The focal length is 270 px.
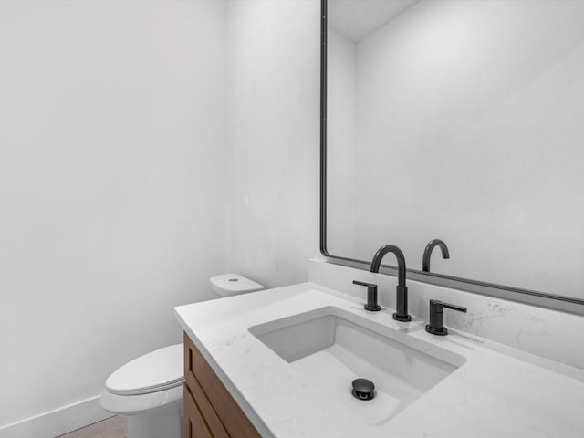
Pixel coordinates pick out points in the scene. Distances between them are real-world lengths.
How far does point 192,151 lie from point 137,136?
32 centimetres

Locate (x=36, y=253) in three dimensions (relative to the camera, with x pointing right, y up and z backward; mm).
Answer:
(-1260, -168, -1341)

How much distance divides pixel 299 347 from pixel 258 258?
789 mm

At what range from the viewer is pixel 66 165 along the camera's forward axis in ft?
4.63

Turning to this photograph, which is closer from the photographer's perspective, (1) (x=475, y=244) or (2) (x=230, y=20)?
(1) (x=475, y=244)

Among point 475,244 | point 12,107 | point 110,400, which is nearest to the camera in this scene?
point 475,244

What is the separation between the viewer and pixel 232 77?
1.86m

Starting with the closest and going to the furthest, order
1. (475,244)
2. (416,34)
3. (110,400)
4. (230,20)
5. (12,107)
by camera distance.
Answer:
(475,244)
(416,34)
(110,400)
(12,107)
(230,20)

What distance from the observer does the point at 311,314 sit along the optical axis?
843 mm

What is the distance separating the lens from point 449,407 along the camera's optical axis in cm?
43

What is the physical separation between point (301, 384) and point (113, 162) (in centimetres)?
159

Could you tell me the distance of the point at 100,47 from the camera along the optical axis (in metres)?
1.49

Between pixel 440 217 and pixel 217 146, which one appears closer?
pixel 440 217

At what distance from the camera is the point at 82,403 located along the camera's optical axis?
1438 millimetres

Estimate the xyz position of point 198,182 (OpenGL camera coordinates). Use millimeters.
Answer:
(-627, 248, -1825)

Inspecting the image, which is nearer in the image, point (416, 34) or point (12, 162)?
point (416, 34)

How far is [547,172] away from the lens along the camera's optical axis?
0.57 meters

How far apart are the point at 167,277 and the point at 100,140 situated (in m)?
0.87

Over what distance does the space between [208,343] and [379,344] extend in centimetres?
45

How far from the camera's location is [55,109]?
4.53ft

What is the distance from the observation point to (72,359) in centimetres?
143

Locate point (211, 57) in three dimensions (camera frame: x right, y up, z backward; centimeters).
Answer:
(-56, 111, -188)

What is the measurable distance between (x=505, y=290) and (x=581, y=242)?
6.6 inches
